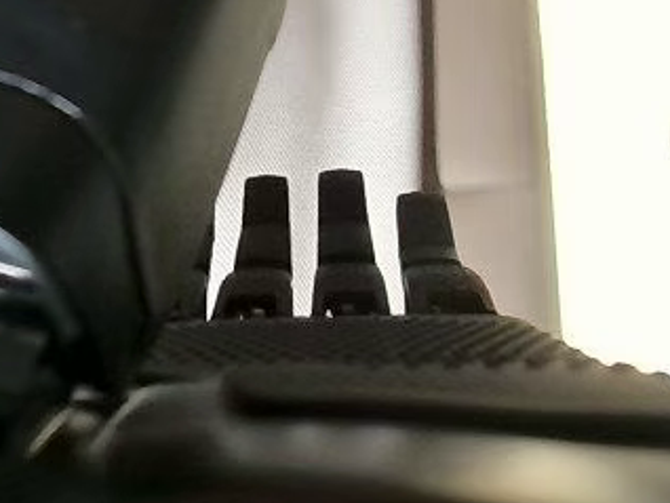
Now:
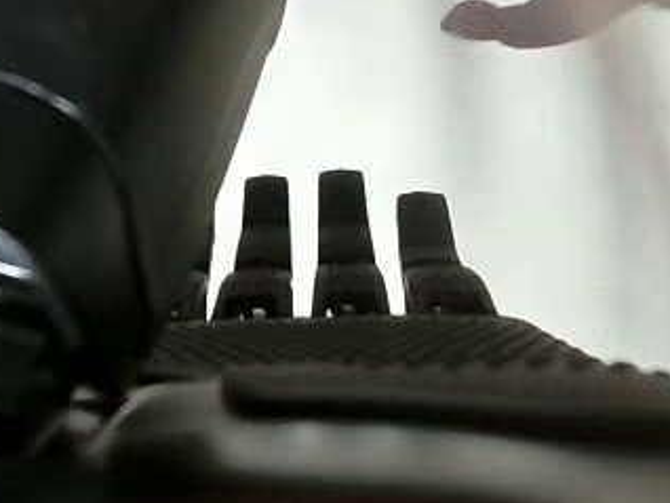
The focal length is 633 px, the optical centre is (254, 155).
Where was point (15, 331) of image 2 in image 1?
on the gripper
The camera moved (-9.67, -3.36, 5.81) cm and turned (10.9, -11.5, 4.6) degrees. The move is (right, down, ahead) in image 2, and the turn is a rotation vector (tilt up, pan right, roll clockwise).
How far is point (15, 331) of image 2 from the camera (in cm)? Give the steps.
In image 1: it moves with the camera, so can't triangulate
Estimated depth ≈ 5.7 cm
